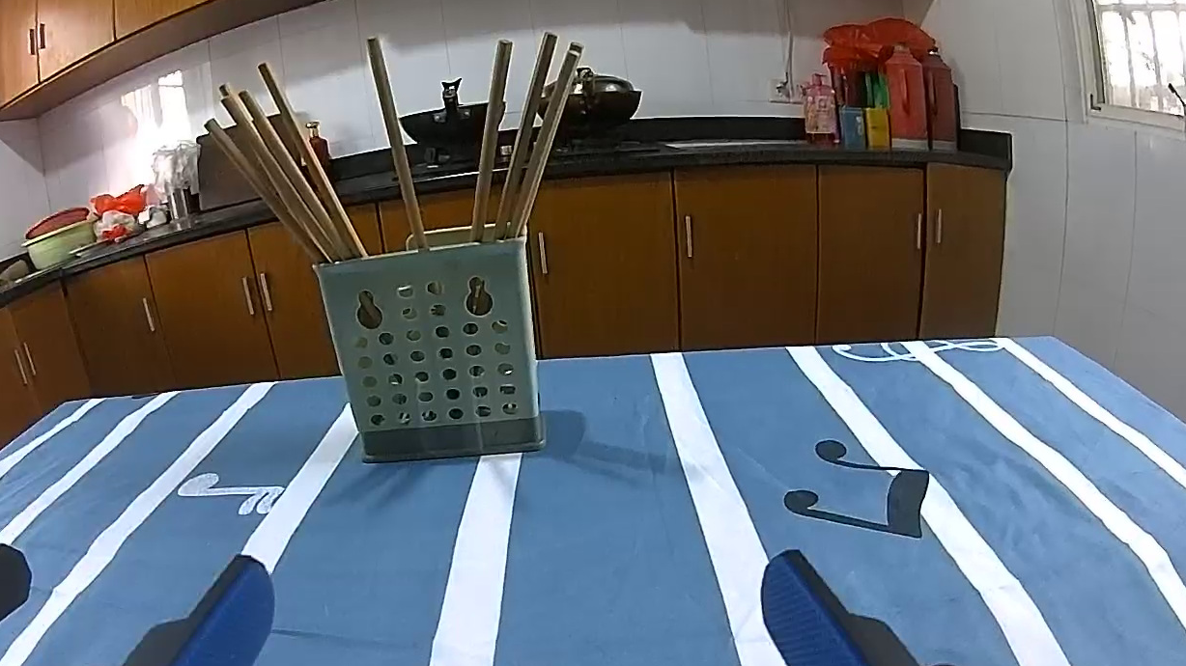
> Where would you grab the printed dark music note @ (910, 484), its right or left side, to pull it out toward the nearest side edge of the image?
right
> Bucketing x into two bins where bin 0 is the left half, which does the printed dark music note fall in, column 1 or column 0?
column 1
